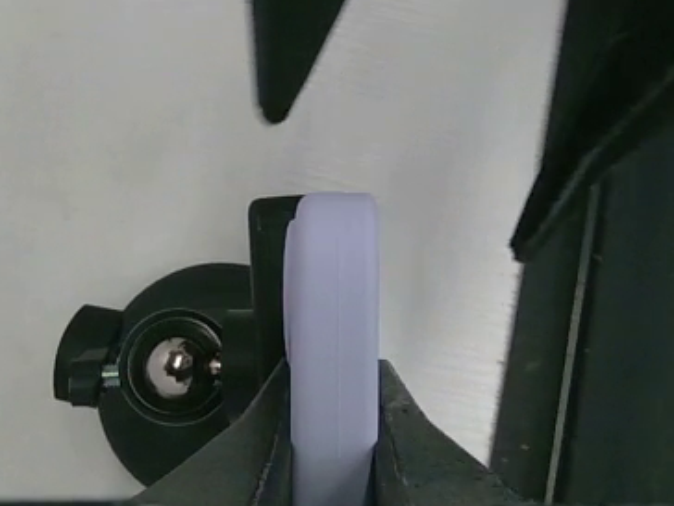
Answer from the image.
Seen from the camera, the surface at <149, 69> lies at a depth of 37.9cm.
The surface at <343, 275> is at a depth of 11.0cm.
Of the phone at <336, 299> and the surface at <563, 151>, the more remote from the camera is the surface at <563, 151>.
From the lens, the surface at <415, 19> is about 40.1cm away.
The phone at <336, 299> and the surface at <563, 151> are 7.9cm apart.
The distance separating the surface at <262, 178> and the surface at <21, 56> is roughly 13.8cm.
